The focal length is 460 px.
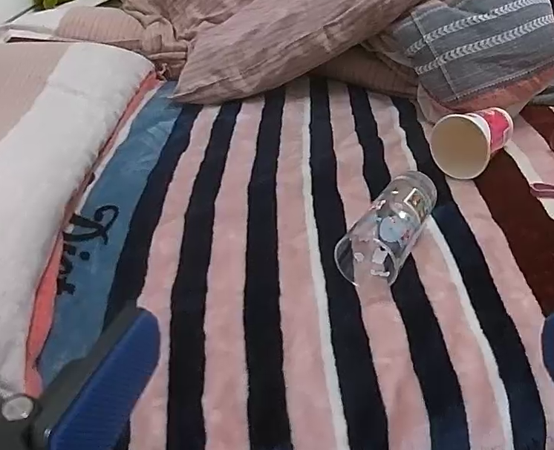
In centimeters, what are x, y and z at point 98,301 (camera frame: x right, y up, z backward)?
(-17.2, -7.4, -40.9)

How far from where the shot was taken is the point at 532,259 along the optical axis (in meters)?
0.420

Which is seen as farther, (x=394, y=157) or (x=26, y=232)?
(x=394, y=157)

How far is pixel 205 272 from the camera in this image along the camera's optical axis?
1.433 feet

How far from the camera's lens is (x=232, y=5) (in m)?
0.794

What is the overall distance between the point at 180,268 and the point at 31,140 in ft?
0.781

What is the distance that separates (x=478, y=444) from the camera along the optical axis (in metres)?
0.311

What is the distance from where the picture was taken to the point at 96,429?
0.082 m

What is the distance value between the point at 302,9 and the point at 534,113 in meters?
0.432

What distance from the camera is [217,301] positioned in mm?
411

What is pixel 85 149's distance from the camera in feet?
1.685

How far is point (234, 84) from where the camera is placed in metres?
0.704

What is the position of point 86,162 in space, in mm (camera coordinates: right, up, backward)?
(-230, 68, -511)

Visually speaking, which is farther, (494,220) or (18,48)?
(18,48)

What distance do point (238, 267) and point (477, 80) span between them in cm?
43.5

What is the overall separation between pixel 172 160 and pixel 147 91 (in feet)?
0.787

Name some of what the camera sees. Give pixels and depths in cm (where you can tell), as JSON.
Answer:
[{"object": "clear glass cup", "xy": [388, 229]}, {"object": "paper cup", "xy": [471, 142], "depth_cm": 50.3}]

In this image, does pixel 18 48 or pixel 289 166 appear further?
pixel 18 48
